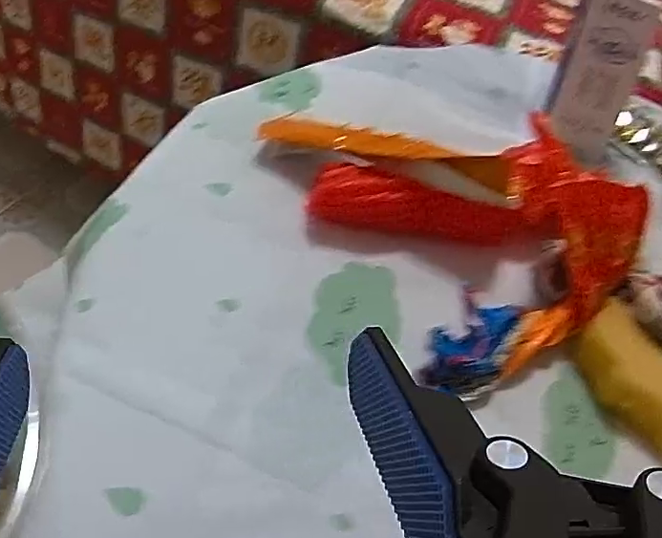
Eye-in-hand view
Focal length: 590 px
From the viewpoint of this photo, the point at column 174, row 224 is 28.4 centimetres away.
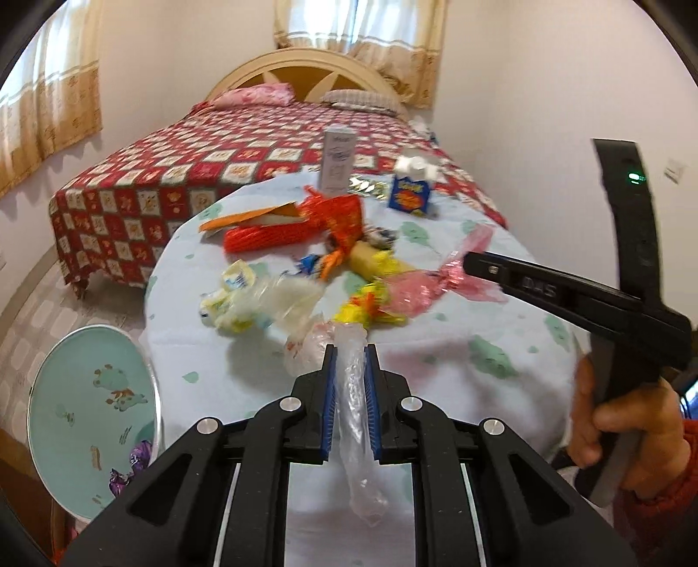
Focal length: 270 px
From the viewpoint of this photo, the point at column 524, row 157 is 146.5 centimetres away.
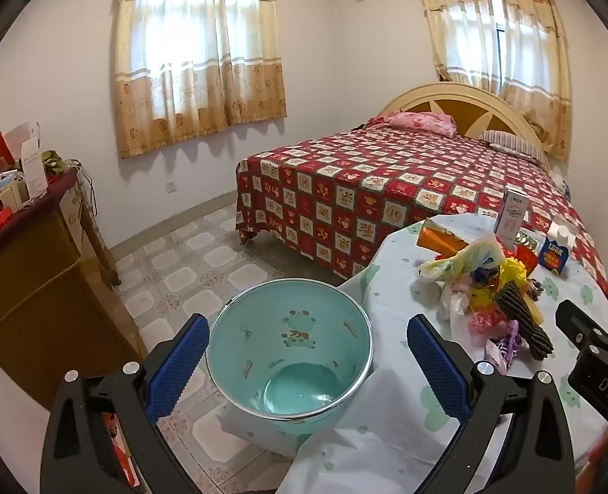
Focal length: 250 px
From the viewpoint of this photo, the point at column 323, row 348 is 45.0 centimetres away.
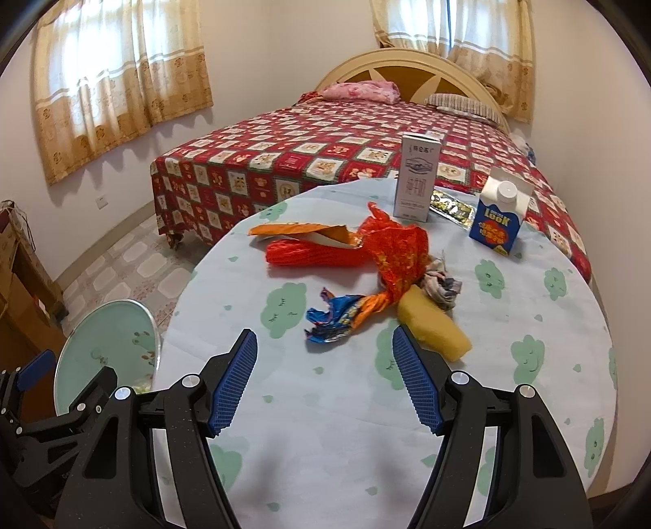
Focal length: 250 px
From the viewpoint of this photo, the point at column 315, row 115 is 121.7 centimetres away.
